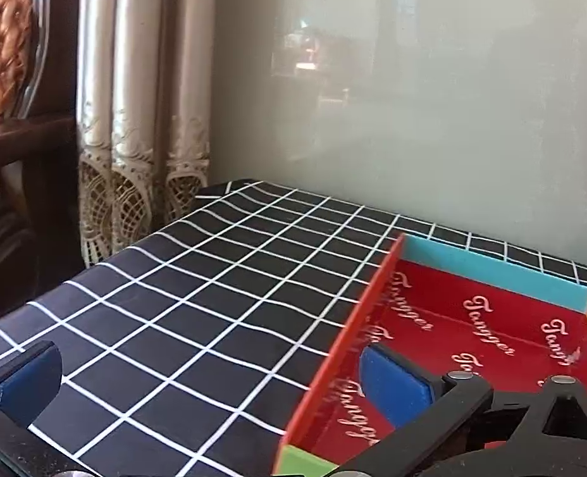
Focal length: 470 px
How far is the spot at pixel 316,85 from where the picture was taken?
(A) 59.6 cm (B) 9.6 cm (C) 32.5 cm (D) 17.7 cm
A
Along the viewing direction, how far away is the spot at pixel 321,124?
(A) 40.8 cm (B) 60.9 cm (C) 91.0 cm
B
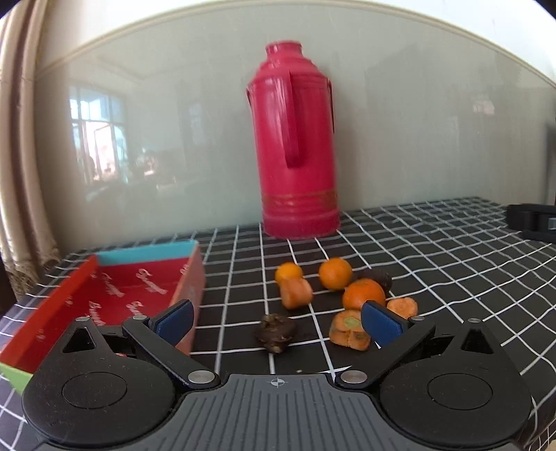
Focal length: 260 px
How far is the spot at pixel 332,124 from where the picture was taken?
(A) 22.6 cm (B) 41.9 cm
B
Along the viewing direction, how far away is the spot at pixel 344,30?
(A) 66.9 cm (B) 100.6 cm (C) 151.4 cm (D) 44.4 cm
D
